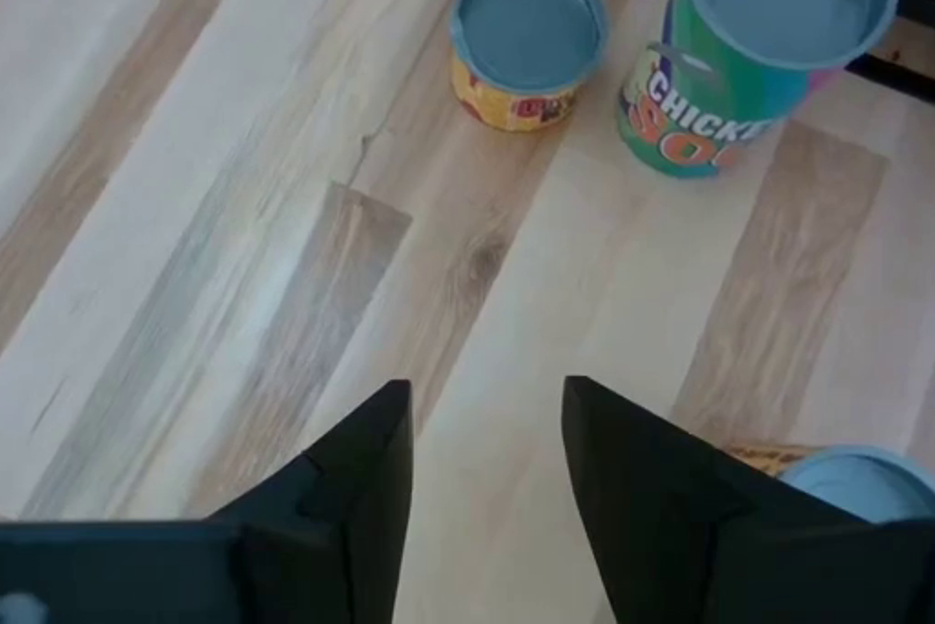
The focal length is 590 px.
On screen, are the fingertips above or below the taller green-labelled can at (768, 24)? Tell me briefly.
In the photo, the fingertips are below the taller green-labelled can at (768, 24).

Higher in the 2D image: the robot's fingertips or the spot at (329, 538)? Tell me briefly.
The robot's fingertips are higher in the 2D image.

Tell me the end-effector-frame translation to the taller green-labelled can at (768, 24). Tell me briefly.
Approximately 3.8 inches right, 2.9 inches up and 4.4 inches forward.

